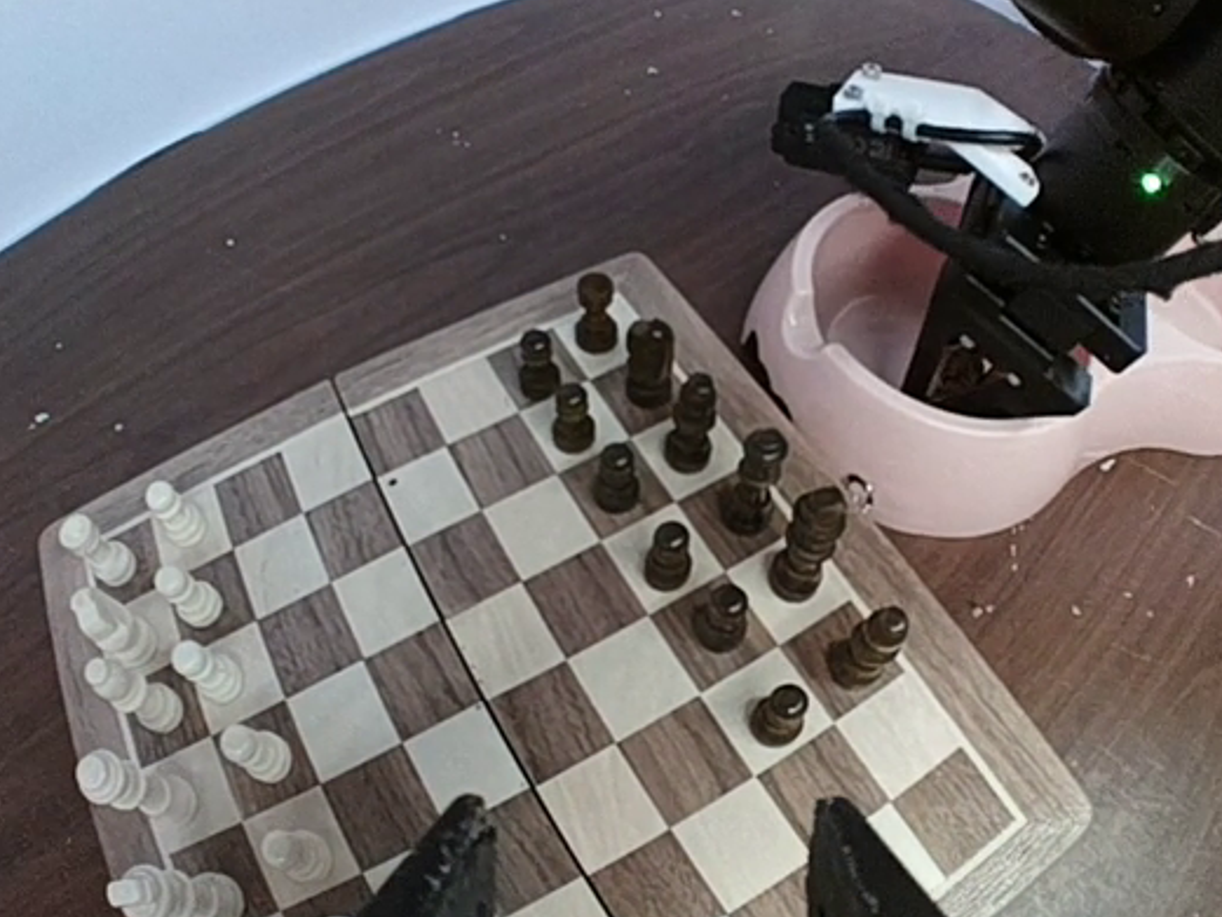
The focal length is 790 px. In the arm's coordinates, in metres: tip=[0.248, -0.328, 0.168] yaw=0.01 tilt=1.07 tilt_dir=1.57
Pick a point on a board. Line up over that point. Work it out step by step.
Board: at (444, 625)
Going straight down, the gripper lands at: (641, 889)
Offset right in the image ~ -0.064 m
Offset up in the image ~ 0.081 m
Image right, in the arm's axes = (cos(yaw), sin(yaw)) = (cos(0.01), sin(0.01)) = (1.000, 0.010)
Image up, in the arm's axes = (-sin(yaw), cos(yaw)) = (-0.010, 1.000)
Move = offset right * image right + offset up * image up = -0.064 * (1.000, 0.010) + 0.081 * (-0.010, 1.000) = (-0.065, 0.080) m
Target = tip + move = (0.248, -0.328) + (-0.065, 0.080) = (0.183, -0.248) m
Distance to move = sqrt((-0.065)**2 + 0.080**2) = 0.103 m
Lined up before the move (within 0.02 m)? 0.103 >= 0.02, so no
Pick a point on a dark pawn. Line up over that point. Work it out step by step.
Dark pawn: at (688, 449)
Going straight down, the gripper lands at: (641, 889)
Offset right in the image ~ 0.014 m
Offset up in the image ~ 0.142 m
Image right, in the arm's axes = (cos(yaw), sin(yaw)) = (cos(0.01), sin(0.01)) = (1.000, 0.010)
Image up, in the arm's axes = (-sin(yaw), cos(yaw)) = (-0.010, 1.000)
Move = offset right * image right + offset up * image up = 0.014 * (1.000, 0.010) + 0.142 * (-0.010, 1.000) = (0.013, 0.142) m
Target = tip + move = (0.248, -0.328) + (0.013, 0.142) = (0.261, -0.186) m
Distance to move = sqrt(0.013**2 + 0.142**2) = 0.143 m
Lined up before the move (within 0.02 m)? 0.143 >= 0.02, so no
